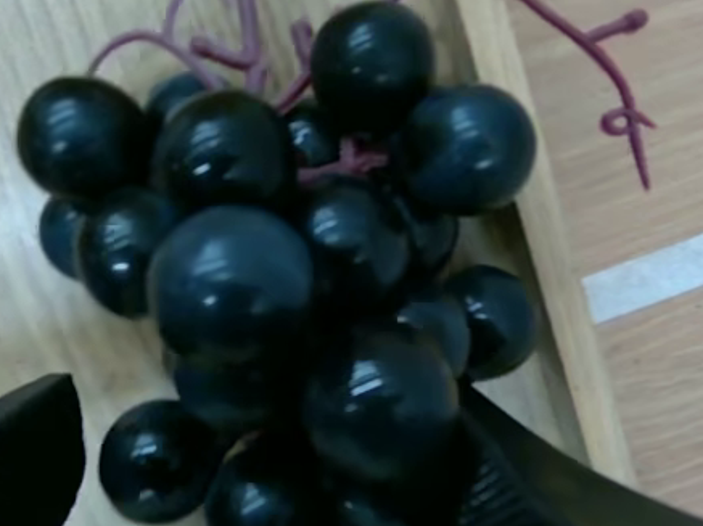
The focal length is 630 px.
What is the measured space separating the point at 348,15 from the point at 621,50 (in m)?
0.075

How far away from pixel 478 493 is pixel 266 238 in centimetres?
4.5

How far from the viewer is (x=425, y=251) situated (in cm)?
10.3

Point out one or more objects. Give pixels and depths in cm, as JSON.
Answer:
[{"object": "grapes", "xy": [288, 306], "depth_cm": 7.6}]

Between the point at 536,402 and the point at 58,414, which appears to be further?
the point at 536,402

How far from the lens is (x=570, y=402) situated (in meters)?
0.129

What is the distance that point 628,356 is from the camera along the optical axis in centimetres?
15.0

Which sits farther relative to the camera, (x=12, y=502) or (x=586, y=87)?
(x=586, y=87)

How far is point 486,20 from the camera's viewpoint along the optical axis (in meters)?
0.111

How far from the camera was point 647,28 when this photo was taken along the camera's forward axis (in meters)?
0.136

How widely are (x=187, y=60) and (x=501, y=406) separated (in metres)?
0.100

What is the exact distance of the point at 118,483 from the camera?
0.104 meters

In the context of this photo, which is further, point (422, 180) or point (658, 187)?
point (658, 187)

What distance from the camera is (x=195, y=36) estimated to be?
12.1 cm

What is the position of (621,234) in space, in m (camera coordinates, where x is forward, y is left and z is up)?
(0.145, -0.062, 0.007)

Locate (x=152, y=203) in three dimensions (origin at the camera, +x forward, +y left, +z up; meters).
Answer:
(0.089, 0.029, 0.009)

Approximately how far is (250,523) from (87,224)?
2.00 inches

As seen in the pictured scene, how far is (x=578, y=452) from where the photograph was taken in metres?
0.135
